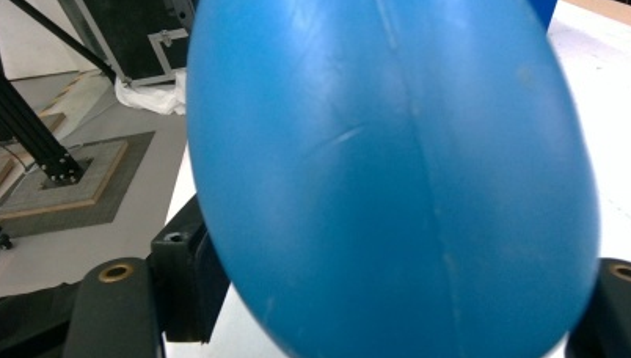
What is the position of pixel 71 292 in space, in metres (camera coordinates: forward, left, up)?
(0.363, 0.263, -0.123)

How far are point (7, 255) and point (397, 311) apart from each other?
1.645m

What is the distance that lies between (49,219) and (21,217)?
13.9cm

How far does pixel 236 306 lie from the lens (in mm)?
197

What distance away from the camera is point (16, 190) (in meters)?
1.461

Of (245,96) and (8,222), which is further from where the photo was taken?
(8,222)

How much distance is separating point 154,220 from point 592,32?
4.211ft

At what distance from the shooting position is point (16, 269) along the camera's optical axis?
45.92 inches

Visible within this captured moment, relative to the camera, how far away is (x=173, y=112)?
1823 millimetres

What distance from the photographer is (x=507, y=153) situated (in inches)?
2.00

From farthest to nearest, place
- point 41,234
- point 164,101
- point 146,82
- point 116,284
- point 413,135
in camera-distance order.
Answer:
point 146,82, point 164,101, point 41,234, point 116,284, point 413,135

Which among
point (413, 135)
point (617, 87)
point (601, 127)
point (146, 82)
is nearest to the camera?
point (413, 135)

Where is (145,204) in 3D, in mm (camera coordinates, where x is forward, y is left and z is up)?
(1313, 658, -100)

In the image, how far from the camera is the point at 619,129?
0.858ft

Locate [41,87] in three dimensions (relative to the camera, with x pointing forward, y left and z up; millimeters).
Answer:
(2418, 1955, 656)

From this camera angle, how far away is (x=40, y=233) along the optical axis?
4.193ft

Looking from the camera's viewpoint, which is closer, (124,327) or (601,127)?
(124,327)

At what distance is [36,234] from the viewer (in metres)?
1.275

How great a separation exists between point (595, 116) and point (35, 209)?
173.1cm

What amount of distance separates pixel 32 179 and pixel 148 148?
1.653 feet

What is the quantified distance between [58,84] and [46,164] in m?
1.384

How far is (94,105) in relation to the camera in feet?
6.686

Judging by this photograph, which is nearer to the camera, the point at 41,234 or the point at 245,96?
the point at 245,96
